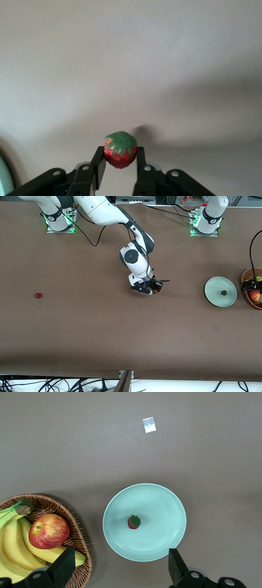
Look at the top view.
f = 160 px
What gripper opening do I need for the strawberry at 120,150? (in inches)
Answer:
roughly 1.2 inches
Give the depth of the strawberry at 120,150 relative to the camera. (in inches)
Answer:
roughly 5.3 inches
